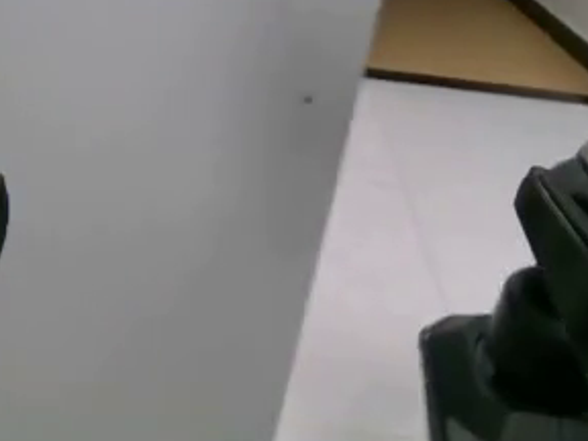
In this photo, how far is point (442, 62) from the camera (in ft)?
7.03

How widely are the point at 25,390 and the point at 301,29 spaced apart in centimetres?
46.4

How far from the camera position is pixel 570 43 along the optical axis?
235.2 centimetres

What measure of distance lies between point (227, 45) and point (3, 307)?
32.8cm

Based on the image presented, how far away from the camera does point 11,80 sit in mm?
512

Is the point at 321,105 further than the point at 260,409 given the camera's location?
No

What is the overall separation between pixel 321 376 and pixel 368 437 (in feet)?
0.40

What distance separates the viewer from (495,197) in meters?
1.62

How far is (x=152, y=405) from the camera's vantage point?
2.414 feet

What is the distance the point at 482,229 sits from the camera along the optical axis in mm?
1496

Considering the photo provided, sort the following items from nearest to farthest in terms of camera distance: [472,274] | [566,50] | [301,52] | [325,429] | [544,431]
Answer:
[544,431] → [301,52] → [325,429] → [472,274] → [566,50]

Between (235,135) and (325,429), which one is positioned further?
(325,429)

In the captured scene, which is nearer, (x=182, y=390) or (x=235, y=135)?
(x=235, y=135)

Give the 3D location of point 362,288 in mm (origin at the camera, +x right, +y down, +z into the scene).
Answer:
(122, 125, 1242)

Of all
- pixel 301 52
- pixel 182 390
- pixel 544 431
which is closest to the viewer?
pixel 544 431

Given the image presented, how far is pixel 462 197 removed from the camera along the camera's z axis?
1590 mm

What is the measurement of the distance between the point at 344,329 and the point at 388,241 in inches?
11.67

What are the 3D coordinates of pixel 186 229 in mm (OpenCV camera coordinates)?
(-102, 8, 621)

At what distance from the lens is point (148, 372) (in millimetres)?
708

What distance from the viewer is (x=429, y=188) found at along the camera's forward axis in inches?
62.39

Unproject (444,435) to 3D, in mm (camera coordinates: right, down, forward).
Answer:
(98, 142, 450)

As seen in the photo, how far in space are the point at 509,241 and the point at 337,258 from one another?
416mm

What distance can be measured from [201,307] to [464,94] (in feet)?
5.22
